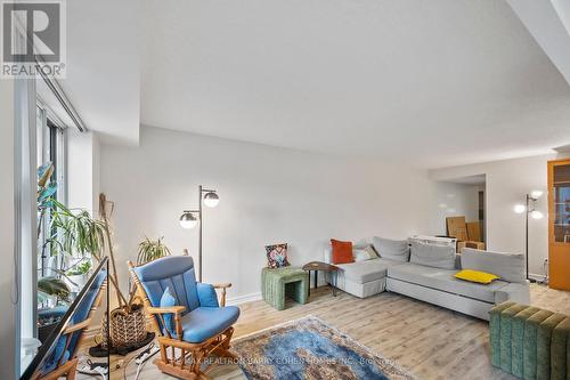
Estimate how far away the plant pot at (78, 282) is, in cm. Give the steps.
Edge pixels: (65, 276), (88, 276)
True size: about 20.3 cm
Apparent size = 88 - 65 = 23 px
Focal length: about 240 px
Distance = focal length * true size / apparent size = 240 * 20.3 / 23 = 211.8 cm
